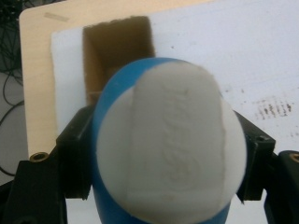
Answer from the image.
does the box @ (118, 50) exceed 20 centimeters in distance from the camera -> Yes.
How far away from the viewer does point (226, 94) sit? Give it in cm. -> 43.0 centimeters.
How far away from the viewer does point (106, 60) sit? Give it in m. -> 0.401 meters.
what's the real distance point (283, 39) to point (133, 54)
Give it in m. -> 0.322 meters.
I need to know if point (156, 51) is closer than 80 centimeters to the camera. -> Yes.
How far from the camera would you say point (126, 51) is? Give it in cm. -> 37.8 centimeters.
